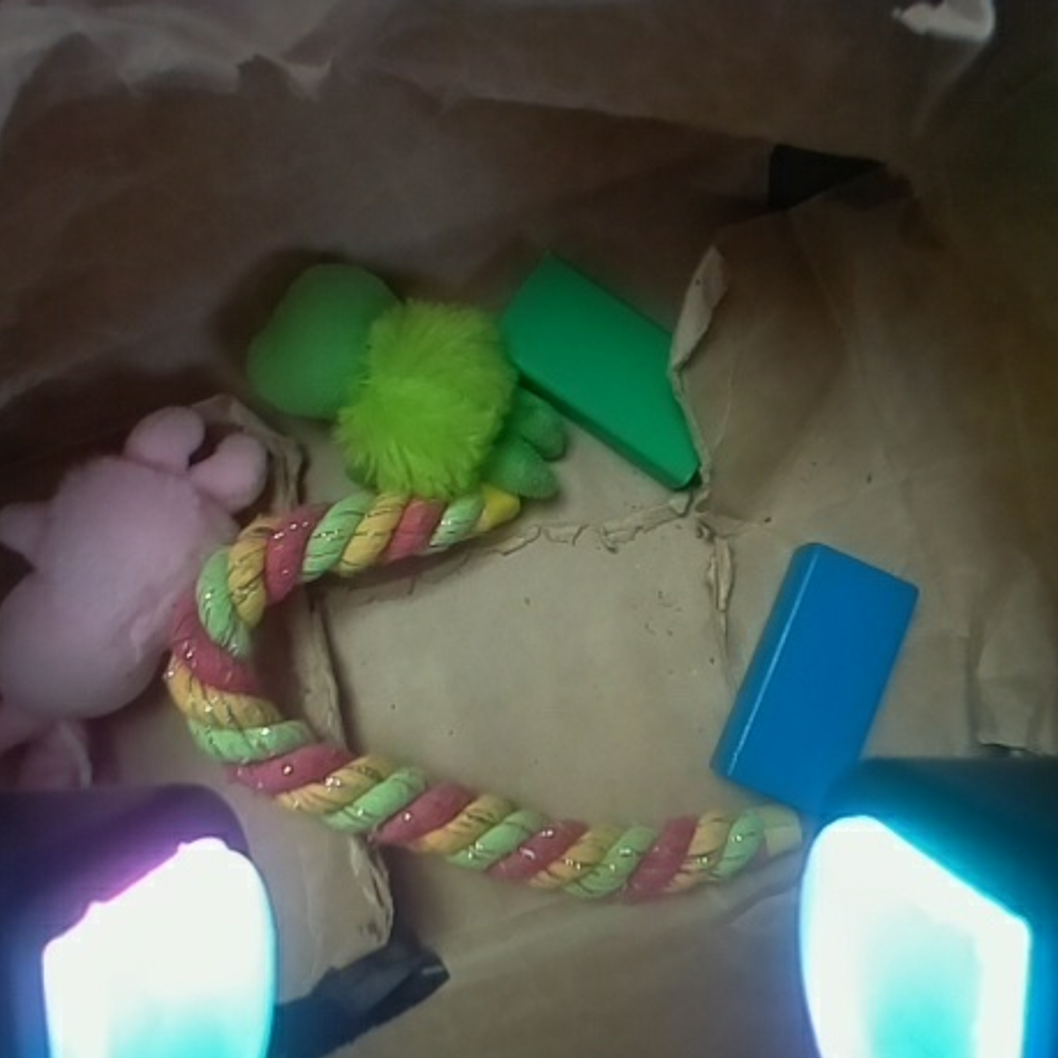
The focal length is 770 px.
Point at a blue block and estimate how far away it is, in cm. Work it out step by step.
Location: (823, 664)
Endpoints: (770, 796), (863, 563)
Span in the image = √((863 − 770)² + (796 − 563)²) = 251 px
Physical span ≈ 6.2 cm
Depth = focal length × physical span ÷ span in the image = 770 × 6.2 ÷ 251 = 19.0 cm
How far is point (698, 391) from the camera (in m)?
0.186
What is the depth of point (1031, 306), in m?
0.154
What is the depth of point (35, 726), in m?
0.180
